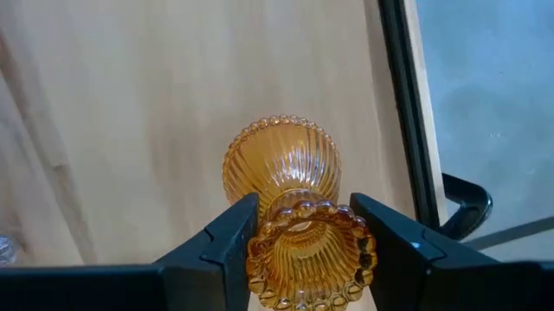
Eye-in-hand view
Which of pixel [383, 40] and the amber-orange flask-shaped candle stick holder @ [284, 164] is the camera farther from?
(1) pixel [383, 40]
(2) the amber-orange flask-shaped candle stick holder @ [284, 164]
1
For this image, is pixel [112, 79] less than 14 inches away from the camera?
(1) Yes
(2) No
1
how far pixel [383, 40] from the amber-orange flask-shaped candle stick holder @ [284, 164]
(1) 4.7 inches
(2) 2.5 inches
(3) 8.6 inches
3
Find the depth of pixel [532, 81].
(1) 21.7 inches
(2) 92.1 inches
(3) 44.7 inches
3
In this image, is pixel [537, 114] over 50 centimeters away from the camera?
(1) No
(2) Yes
2
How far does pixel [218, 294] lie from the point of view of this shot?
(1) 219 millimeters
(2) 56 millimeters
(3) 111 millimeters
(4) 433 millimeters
2
